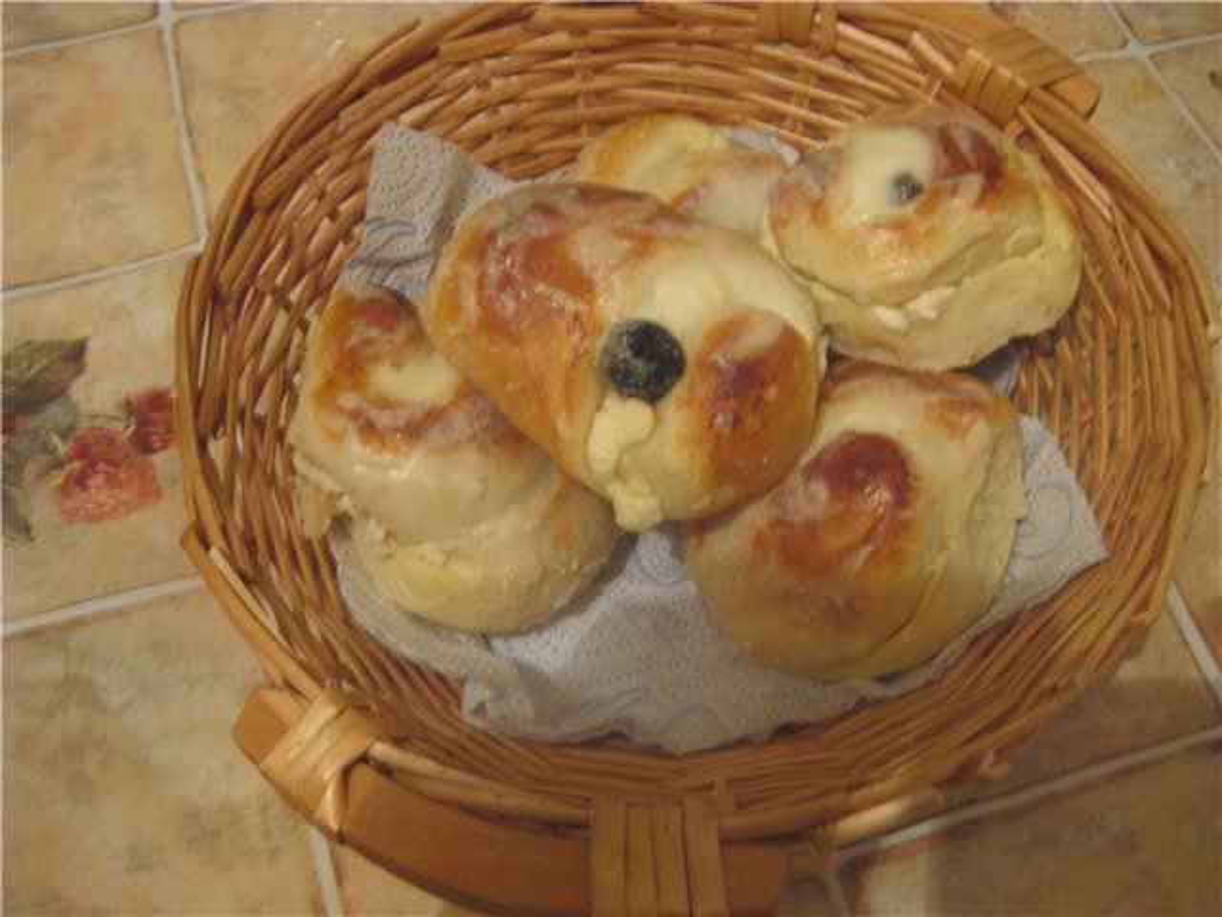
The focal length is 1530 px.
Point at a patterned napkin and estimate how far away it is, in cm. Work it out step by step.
Position in the image: (648, 583)
Endpoints: (344, 279), (883, 698)
Size in the image = √((883 - 344)² + (698 - 279)²) = 683 px
Actual size ≈ 18.8 cm
Depth = focal length · actual size / size in the image = 1530 · 18.8 / 683 = 42.1 cm
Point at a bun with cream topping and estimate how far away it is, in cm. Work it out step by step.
Position in the image: (632, 344)
Endpoints: (453, 241), (804, 447)
Size in the image = √((804 - 453)² + (447 - 241)²) = 407 px
Actual size ≈ 10.0 cm
Depth = focal length · actual size / size in the image = 1530 · 10.0 / 407 = 37.6 cm
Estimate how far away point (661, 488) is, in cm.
37.7
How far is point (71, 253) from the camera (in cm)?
51.9
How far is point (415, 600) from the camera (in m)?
0.409
